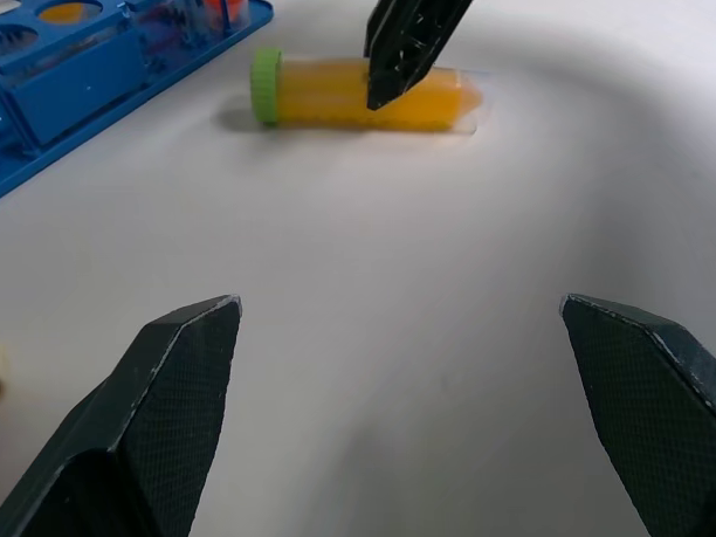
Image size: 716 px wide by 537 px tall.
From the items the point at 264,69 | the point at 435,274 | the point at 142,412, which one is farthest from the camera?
the point at 264,69

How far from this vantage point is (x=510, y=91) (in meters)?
0.26

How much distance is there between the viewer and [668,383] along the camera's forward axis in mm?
67

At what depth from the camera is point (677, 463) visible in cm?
6.5

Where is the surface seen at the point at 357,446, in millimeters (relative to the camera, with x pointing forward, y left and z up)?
(133, 0, -51)

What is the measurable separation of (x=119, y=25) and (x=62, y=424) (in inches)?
9.06

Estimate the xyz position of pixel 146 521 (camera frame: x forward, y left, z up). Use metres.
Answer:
(0.060, 0.028, -0.033)

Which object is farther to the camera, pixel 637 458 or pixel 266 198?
pixel 266 198

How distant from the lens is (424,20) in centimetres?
18.5

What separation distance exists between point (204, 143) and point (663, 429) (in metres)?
0.22

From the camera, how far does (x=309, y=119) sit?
0.776 feet

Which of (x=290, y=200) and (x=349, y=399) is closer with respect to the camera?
(x=349, y=399)

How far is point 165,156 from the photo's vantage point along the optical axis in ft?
0.73

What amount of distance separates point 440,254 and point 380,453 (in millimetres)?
83

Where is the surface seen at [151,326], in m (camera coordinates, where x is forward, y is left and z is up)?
(0.076, 0.034, -0.010)

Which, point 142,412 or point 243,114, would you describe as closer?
point 142,412

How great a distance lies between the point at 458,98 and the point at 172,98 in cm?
15.5

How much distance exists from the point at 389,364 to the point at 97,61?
201 millimetres

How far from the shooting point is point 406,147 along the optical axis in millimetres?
228

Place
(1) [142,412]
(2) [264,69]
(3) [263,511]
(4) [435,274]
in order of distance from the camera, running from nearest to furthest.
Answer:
(1) [142,412] → (3) [263,511] → (4) [435,274] → (2) [264,69]

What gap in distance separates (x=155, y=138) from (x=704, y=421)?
24.1 cm

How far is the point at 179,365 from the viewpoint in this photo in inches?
2.80

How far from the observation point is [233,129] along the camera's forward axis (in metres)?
0.24
